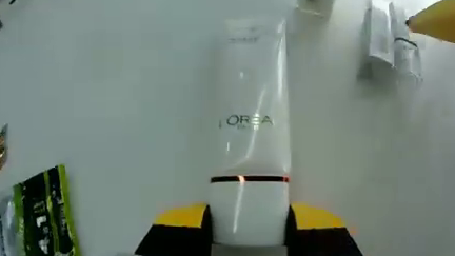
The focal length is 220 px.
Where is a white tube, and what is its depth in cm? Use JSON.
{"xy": [248, 188], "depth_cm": 9.9}
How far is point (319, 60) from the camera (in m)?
0.183
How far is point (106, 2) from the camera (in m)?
0.267
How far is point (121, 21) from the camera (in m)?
0.230
